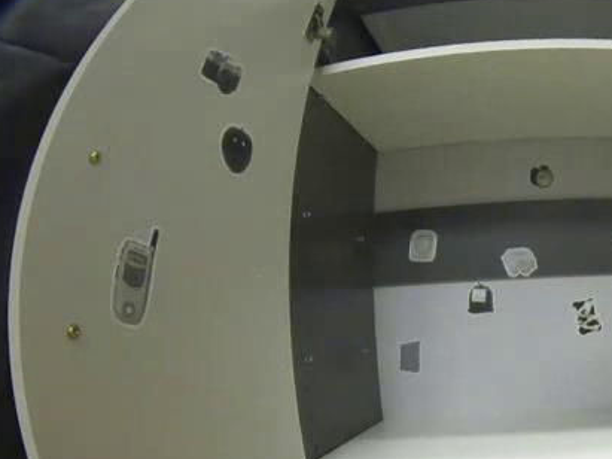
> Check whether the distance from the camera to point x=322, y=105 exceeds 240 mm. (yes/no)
Yes.
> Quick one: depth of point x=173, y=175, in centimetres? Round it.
30 cm.
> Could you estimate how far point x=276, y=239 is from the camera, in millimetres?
417 mm.
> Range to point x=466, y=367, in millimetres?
582 mm.
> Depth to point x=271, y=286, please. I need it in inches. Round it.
16 in.
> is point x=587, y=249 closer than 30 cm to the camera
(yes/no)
No.
